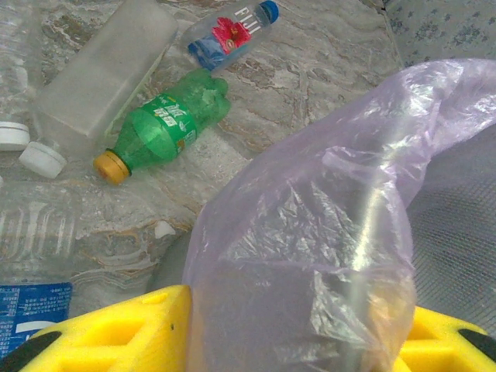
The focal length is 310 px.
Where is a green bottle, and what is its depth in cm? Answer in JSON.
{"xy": [159, 129], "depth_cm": 28.1}
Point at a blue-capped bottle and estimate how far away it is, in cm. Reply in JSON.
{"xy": [231, 31], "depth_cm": 35.9}
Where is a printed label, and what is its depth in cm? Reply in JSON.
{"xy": [29, 308], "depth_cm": 20.3}
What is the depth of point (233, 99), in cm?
40.7
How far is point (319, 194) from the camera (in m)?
0.068
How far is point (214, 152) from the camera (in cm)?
37.3
